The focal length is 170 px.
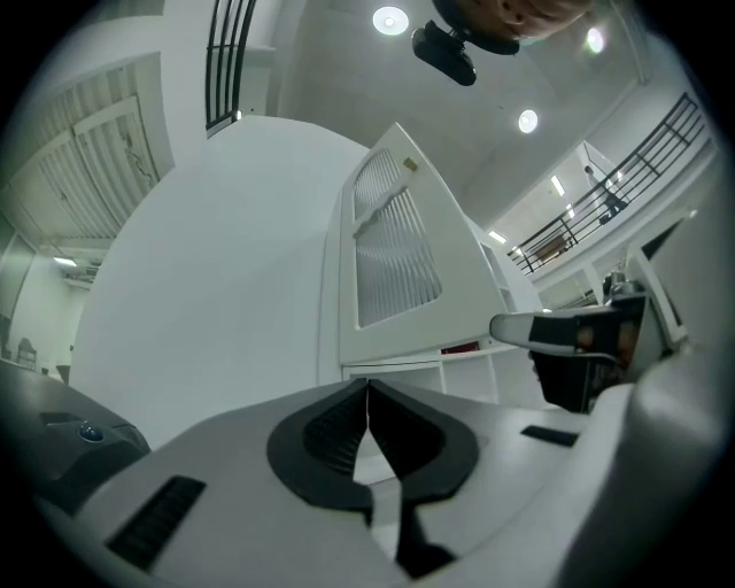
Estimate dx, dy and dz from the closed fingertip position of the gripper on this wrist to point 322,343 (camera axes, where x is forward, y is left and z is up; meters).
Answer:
(0.455, 0.160, -0.119)

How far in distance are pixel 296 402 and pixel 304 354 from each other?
0.540m

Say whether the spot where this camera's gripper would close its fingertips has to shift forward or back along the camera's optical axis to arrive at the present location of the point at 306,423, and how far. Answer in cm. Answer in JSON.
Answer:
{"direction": "back", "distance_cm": 5.2}

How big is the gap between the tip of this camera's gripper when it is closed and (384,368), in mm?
298

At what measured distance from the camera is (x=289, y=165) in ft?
3.271

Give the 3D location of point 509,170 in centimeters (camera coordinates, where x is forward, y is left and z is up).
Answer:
(365.1, -424.5, 366.9)

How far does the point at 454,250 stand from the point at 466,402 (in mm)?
191

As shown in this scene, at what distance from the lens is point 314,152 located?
3.938 ft

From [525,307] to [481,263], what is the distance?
2146mm

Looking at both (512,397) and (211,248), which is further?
(512,397)

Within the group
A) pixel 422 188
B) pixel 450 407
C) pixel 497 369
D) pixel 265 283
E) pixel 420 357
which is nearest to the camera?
pixel 450 407

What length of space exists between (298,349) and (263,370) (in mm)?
132

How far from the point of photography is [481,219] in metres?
5.340

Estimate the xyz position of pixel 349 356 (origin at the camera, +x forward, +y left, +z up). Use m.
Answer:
(0.336, 0.035, -0.128)

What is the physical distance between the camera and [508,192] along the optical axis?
426.0 centimetres

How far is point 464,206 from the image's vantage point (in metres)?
5.005

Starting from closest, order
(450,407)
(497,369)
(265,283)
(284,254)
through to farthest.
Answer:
(450,407), (265,283), (284,254), (497,369)

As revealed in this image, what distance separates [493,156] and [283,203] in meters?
5.828

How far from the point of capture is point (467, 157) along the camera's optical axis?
3.663 m

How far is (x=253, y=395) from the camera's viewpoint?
434mm

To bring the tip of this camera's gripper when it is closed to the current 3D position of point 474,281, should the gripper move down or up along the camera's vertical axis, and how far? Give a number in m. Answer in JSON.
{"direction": "up", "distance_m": 0.066}

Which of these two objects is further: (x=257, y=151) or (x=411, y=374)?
(x=257, y=151)

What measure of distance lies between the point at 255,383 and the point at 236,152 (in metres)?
1.520

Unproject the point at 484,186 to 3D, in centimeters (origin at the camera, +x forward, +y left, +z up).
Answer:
(428.9, -363.4, 331.8)

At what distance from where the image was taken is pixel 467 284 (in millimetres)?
186

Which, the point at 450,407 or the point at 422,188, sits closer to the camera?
the point at 450,407

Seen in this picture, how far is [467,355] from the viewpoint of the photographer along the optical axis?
0.537m
